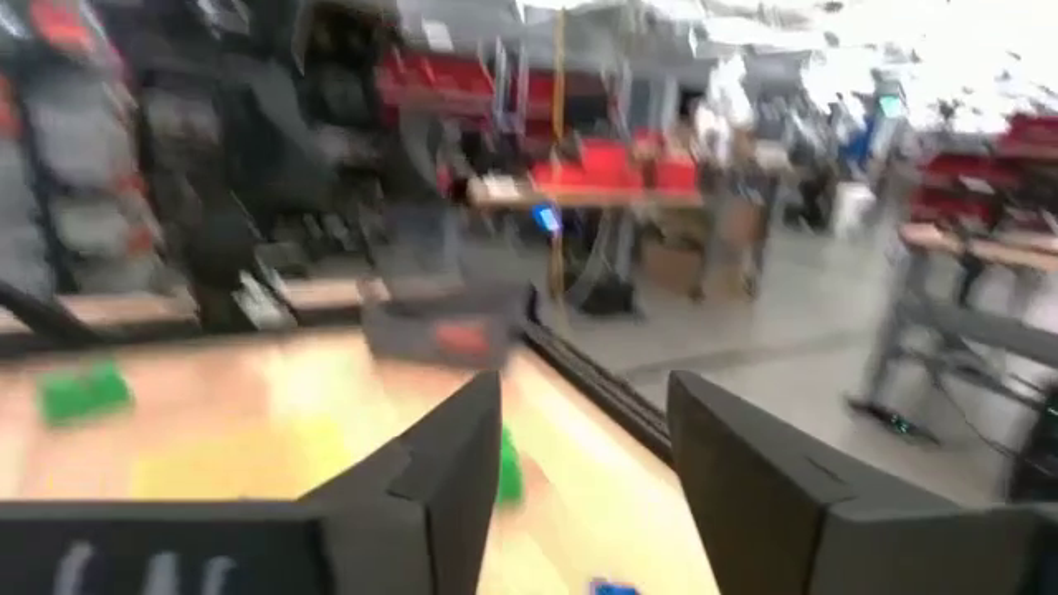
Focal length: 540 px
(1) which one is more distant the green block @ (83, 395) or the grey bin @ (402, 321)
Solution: grey bin
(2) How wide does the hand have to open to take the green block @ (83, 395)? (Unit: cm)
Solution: 4.1
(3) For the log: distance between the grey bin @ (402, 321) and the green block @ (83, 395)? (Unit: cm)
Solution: 30.0
